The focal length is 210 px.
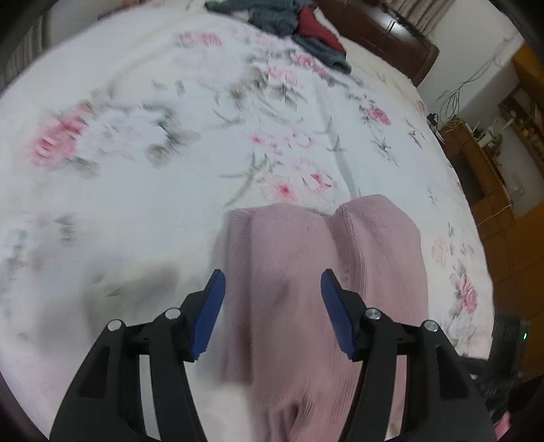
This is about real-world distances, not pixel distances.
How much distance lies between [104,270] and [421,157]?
75.0 centimetres

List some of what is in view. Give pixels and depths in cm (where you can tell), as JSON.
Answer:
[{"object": "folded pink knit garment", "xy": [300, 263], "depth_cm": 16.5}, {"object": "dark wooden headboard", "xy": [384, 34]}, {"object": "floral bedspread", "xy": [169, 153], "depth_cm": 20.4}]

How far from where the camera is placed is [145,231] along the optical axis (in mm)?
161

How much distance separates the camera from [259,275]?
161mm

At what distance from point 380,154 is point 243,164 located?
13.02 inches

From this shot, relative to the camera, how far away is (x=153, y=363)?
0.048 meters

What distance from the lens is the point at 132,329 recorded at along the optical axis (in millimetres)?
66

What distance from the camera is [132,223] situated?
158 mm

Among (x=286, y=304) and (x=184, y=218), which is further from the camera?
(x=184, y=218)

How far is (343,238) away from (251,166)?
0.135 metres

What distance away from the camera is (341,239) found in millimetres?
183

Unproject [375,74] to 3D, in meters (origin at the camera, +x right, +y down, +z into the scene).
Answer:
(0.519, -0.749, 0.756)

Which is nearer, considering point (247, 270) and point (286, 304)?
point (286, 304)

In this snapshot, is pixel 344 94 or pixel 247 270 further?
pixel 344 94

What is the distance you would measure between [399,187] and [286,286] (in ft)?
1.165

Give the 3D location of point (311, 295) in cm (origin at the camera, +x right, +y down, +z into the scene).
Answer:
(3.1, 5.5, 15.3)

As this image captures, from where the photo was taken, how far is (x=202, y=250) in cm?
17.8

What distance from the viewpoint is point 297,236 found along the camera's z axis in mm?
178
